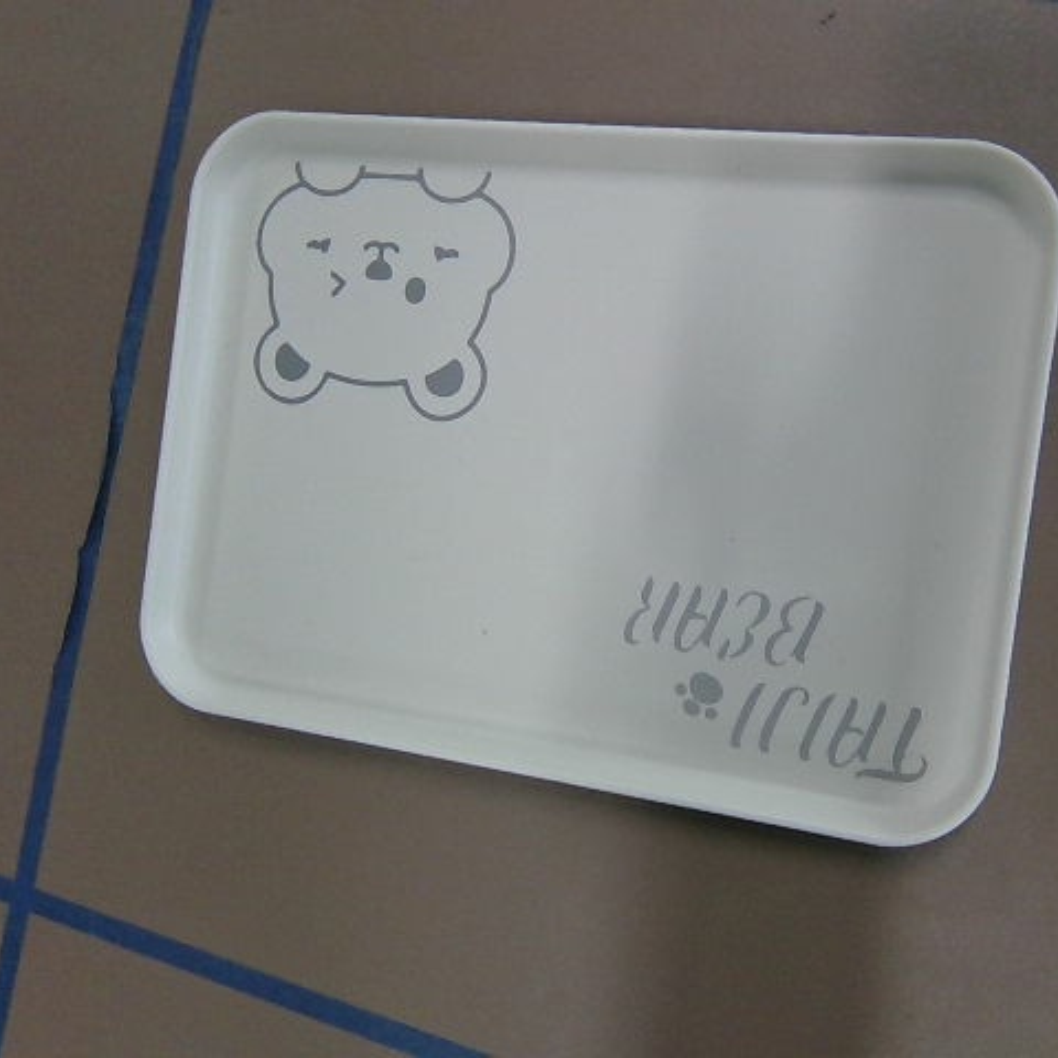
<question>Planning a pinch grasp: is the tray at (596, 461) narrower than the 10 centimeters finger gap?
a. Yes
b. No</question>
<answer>b</answer>
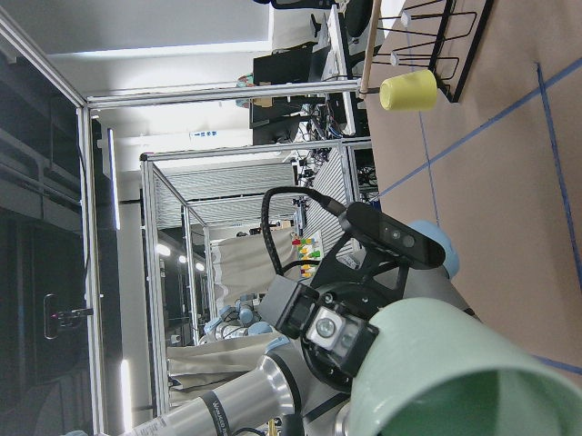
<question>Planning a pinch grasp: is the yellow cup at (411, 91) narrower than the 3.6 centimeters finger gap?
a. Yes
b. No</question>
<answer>b</answer>
